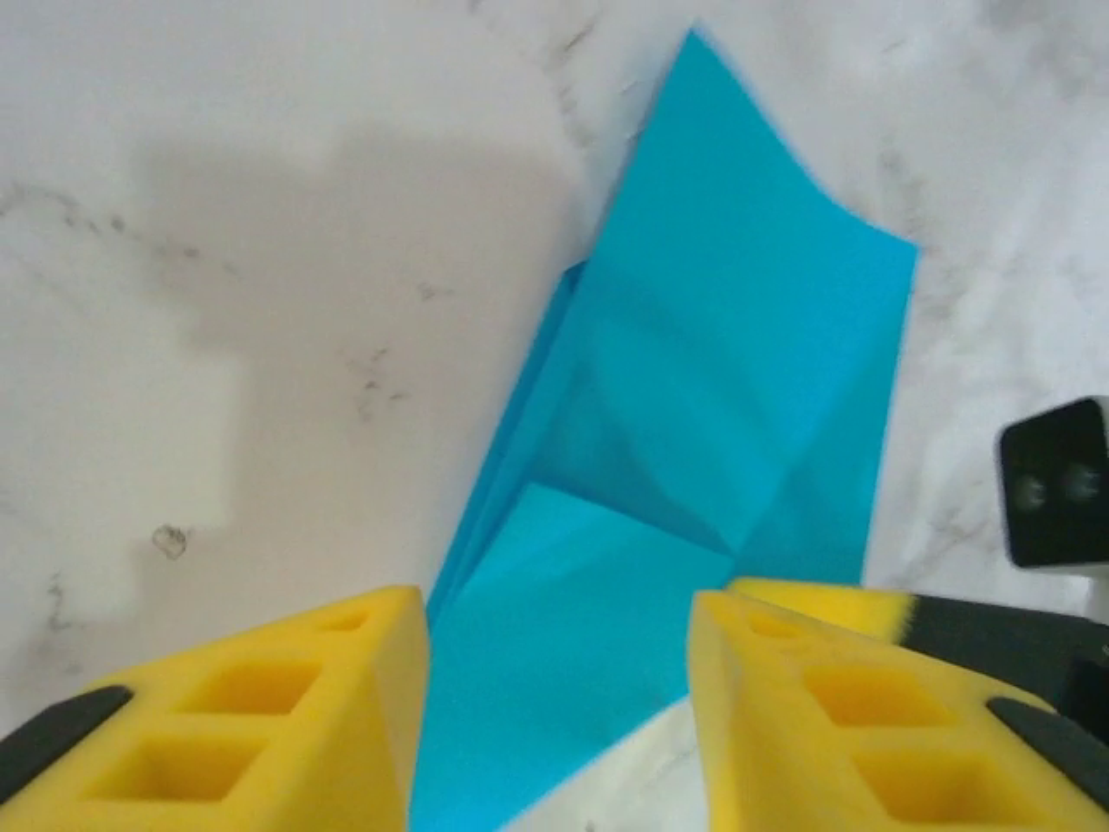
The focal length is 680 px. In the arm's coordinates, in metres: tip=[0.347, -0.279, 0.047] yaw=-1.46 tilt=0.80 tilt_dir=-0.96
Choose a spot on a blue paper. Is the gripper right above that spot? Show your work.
Blue paper: at (687, 446)
Going straight down, the gripper lands at: (416, 547)
Gap right in the picture: about 0.068 m
Gap up in the picture: about 0.012 m
Picture right, in the arm's axes = (cos(yaw), sin(yaw)) = (cos(-1.46), sin(-1.46)) = (0.111, -0.994)
Picture up, in the arm's axes = (-sin(yaw), cos(yaw)) = (0.994, 0.111)
Move = gap right * picture right + gap up * picture up = 0.068 * (0.111, -0.994) + 0.012 * (0.994, 0.111) = (0.019, -0.066) m
Goal = tip + move = (0.347, -0.279) + (0.019, -0.066) = (0.366, -0.345) m
Length of the move = sqrt(0.019^2 + (-0.066)^2) = 0.069 m
Lined up (within 0.02 m)? 0.069 >= 0.02, so no
